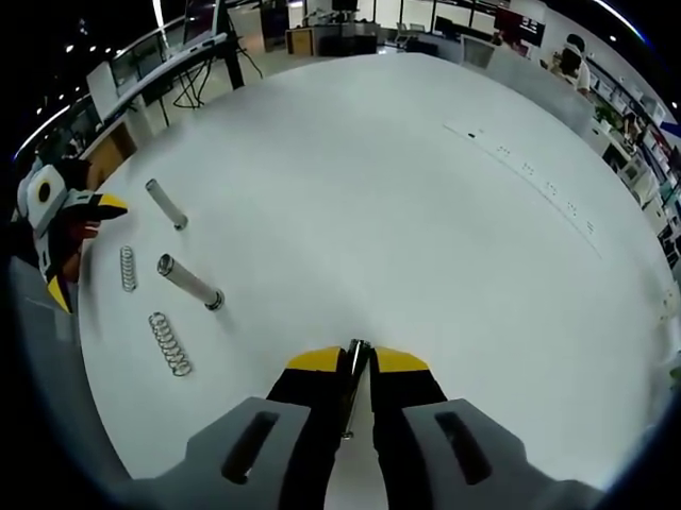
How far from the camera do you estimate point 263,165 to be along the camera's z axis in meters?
0.212

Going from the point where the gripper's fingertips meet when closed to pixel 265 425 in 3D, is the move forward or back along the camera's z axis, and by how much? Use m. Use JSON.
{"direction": "back", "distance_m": 0.078}

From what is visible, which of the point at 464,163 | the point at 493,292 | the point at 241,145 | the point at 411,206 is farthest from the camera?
the point at 241,145

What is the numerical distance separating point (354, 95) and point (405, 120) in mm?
118

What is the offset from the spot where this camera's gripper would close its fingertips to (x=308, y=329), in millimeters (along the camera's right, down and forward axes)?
(-29, -14, 4)

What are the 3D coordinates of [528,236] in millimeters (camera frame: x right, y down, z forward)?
(168, -13, 164)

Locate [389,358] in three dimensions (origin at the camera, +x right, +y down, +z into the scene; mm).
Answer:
(18, 49, 92)

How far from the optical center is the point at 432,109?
0.943 feet

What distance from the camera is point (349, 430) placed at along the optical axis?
9.5 cm

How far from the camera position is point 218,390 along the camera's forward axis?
4.14 inches

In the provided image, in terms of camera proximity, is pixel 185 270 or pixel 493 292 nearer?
pixel 185 270

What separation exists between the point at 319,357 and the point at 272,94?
0.442m

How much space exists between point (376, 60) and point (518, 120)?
17.33 inches

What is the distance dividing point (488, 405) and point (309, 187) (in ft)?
0.719

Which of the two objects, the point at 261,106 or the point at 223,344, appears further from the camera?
the point at 261,106

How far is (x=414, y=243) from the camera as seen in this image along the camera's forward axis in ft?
0.524

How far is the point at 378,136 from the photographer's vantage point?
23.5cm

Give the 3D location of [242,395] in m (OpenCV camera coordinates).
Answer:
(-0.066, 0.089, 0.105)

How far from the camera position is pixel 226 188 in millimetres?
196

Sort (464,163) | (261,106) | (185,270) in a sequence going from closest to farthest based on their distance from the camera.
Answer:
(185,270) → (464,163) → (261,106)

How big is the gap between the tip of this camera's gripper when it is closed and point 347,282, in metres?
0.046

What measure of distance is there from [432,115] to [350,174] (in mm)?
196

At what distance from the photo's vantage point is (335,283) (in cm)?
14.5

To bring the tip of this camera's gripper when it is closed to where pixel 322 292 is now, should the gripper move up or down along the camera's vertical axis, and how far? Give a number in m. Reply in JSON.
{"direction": "up", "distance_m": 0.035}

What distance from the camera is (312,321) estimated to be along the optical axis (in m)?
0.132

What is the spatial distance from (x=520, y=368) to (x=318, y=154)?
261mm

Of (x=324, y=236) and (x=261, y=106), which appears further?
(x=261, y=106)
